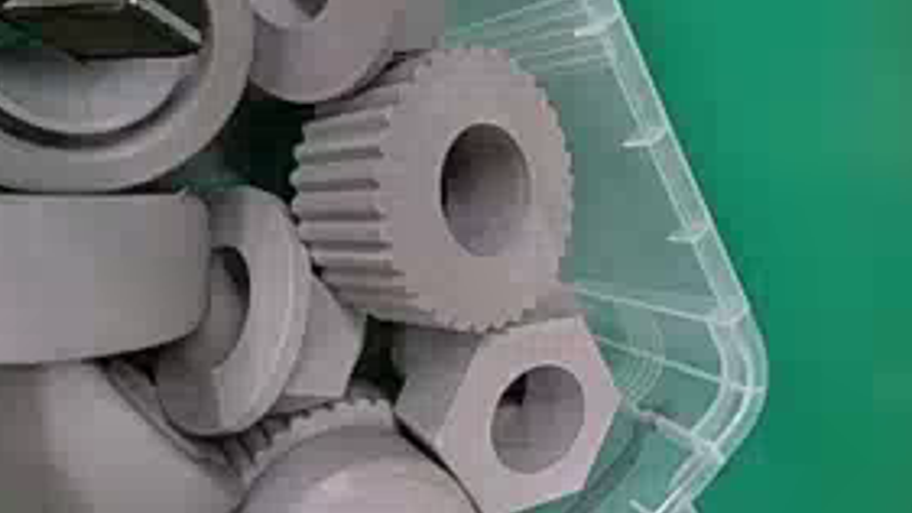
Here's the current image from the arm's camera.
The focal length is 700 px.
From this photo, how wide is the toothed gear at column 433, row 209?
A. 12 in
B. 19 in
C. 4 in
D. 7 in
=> C
